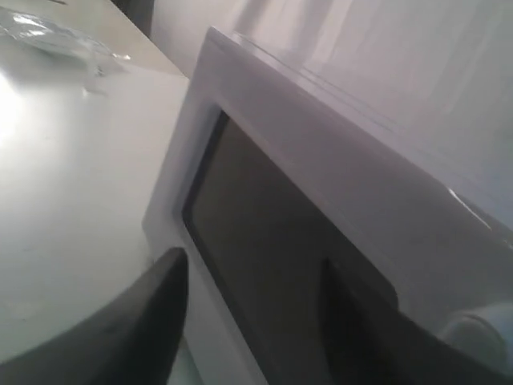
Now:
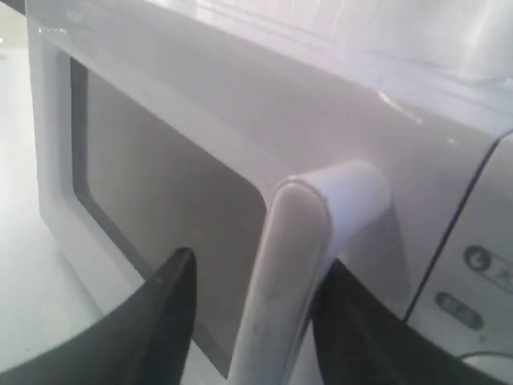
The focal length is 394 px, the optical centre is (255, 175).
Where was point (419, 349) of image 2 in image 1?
on the gripper
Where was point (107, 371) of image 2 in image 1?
on the gripper
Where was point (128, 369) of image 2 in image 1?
on the gripper
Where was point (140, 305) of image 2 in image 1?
on the gripper
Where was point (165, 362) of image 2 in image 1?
on the gripper
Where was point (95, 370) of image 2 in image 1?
on the gripper
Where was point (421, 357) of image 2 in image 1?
on the gripper
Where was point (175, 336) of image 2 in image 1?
on the gripper
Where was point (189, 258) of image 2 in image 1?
on the gripper
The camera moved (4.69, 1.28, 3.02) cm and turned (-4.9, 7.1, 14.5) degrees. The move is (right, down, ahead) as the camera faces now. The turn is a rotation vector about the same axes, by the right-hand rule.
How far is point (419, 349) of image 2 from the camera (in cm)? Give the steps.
In image 1: it moves with the camera, so can't triangulate
Depth ≈ 7.1 cm
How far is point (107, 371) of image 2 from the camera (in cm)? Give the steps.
In image 1: it moves with the camera, so can't triangulate
Depth ≈ 6.0 cm
